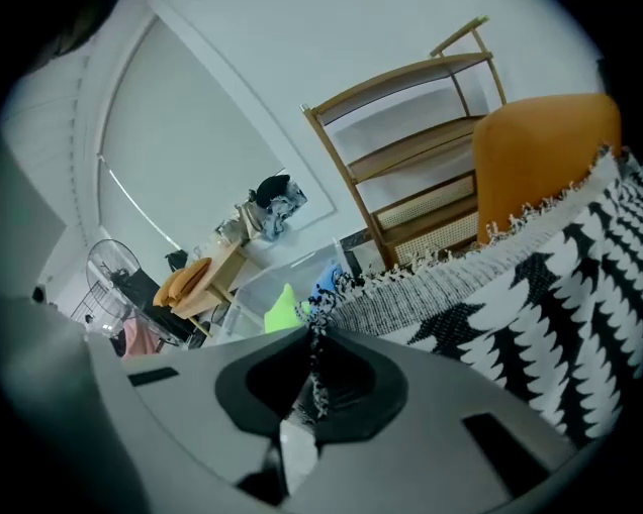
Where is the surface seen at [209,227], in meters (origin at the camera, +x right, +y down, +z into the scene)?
(-1.006, -0.258, 1.178)

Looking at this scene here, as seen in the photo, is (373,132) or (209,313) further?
(209,313)

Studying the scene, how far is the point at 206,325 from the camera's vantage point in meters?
1.372

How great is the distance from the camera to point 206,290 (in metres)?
0.667

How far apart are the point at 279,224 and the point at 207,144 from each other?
76.7 cm

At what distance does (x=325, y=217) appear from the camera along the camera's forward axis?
0.869 m

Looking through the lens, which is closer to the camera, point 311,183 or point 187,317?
point 311,183

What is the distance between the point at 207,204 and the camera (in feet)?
3.367

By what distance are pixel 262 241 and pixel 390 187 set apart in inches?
33.83

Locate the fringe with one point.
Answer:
(318, 320)

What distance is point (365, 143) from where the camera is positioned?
23.81 inches

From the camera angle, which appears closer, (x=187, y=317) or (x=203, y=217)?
(x=187, y=317)

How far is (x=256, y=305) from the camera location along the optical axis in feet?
2.805

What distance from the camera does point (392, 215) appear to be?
0.779 m

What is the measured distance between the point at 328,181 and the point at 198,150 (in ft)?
3.130

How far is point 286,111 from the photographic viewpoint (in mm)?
523

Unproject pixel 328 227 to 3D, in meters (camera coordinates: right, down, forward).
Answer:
(0.040, -0.177, 0.910)

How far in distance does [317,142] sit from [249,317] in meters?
0.973
